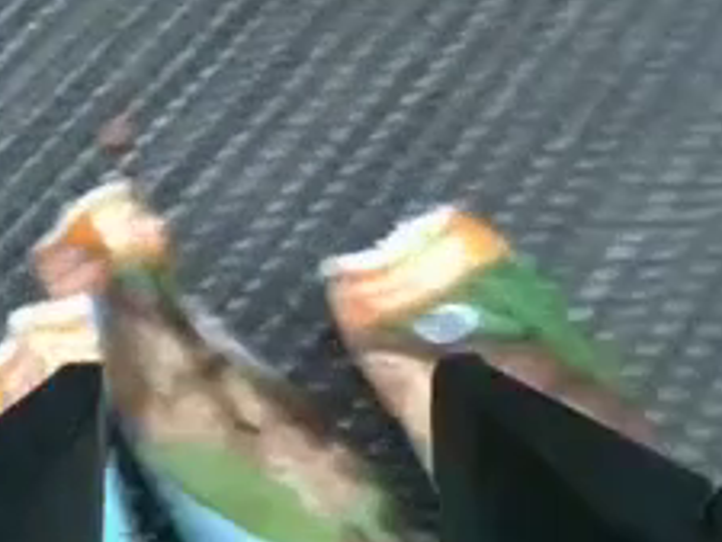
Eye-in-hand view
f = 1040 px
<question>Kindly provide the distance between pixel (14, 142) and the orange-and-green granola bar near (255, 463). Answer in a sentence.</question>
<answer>In the real scene, pixel (14, 142) and the orange-and-green granola bar near (255, 463) are separated by 8.2 centimetres, point to point.</answer>
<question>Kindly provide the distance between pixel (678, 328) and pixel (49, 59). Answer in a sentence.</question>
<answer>In the real scene, pixel (678, 328) and pixel (49, 59) are separated by 13.2 centimetres, point to point.</answer>
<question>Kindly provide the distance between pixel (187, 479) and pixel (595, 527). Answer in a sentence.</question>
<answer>In the real scene, pixel (187, 479) and pixel (595, 527) are separated by 9.3 centimetres, point to point.</answer>
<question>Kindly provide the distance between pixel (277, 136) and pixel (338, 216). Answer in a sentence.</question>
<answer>In the real scene, pixel (277, 136) and pixel (338, 216) are separated by 2.1 centimetres, point to point.</answer>
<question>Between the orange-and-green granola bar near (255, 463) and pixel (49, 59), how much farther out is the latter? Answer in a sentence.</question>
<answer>The depth gap between the orange-and-green granola bar near (255, 463) and the farther pixel (49, 59) is 4.2 centimetres.</answer>
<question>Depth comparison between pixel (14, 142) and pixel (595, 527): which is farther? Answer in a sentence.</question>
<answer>Depth comparison of pixel (14, 142) and pixel (595, 527): the farther is pixel (14, 142).</answer>
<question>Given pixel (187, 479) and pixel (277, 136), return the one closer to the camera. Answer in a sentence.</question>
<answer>Checking pixel (187, 479) against pixel (277, 136), the one with less depth is pixel (187, 479).</answer>
